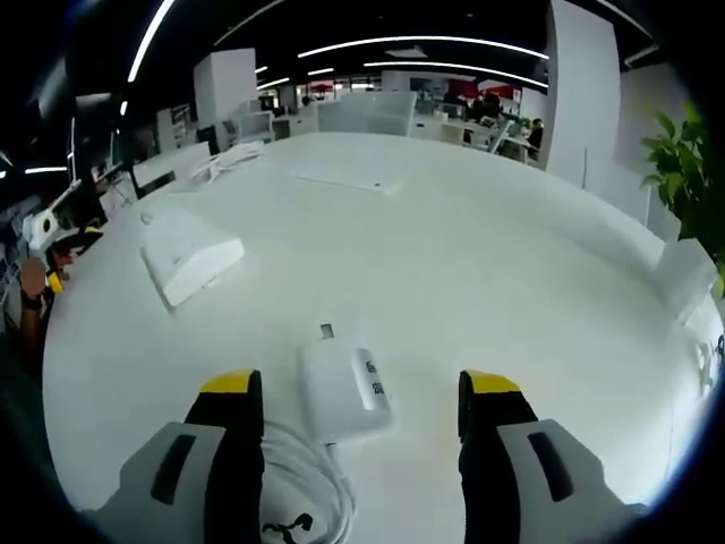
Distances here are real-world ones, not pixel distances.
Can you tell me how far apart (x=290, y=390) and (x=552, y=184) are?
757 millimetres

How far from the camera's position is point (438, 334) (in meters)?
0.15

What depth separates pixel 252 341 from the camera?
14.5 centimetres

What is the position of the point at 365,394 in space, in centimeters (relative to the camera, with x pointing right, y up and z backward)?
(0.1, -5.0, -8.7)

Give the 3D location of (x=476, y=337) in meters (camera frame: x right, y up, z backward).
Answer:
(0.077, -0.045, -0.145)

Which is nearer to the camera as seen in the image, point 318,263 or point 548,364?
point 548,364

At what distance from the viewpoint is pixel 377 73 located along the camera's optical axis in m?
3.54

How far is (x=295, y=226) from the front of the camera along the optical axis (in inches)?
10.36

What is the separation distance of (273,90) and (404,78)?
2.80 m

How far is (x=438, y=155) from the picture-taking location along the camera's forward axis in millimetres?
567

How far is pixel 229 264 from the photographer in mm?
204

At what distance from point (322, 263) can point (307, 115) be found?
116.20 inches

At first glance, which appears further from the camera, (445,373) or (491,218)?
(491,218)

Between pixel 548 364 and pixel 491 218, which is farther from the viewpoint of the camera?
pixel 491 218

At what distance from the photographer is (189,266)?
0.549 ft

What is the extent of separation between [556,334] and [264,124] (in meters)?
3.30

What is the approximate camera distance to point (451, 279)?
19.1cm
